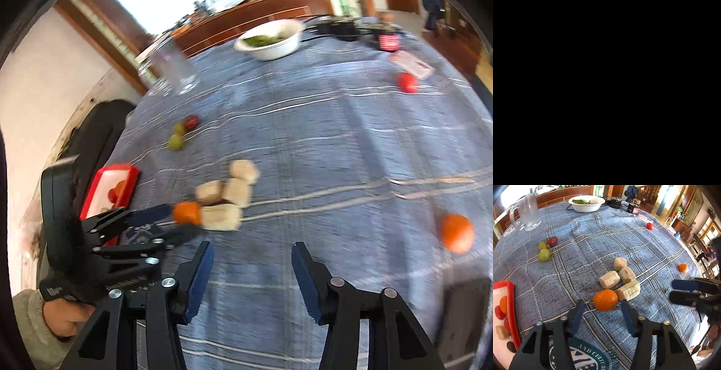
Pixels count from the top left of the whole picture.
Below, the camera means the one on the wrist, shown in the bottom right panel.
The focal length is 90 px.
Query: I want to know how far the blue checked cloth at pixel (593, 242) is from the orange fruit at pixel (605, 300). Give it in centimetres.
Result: 14.4 centimetres
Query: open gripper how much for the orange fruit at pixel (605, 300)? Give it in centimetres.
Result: 3.5 centimetres
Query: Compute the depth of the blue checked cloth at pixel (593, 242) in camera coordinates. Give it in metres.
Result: 0.195 metres
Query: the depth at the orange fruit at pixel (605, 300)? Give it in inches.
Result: 4.4 inches
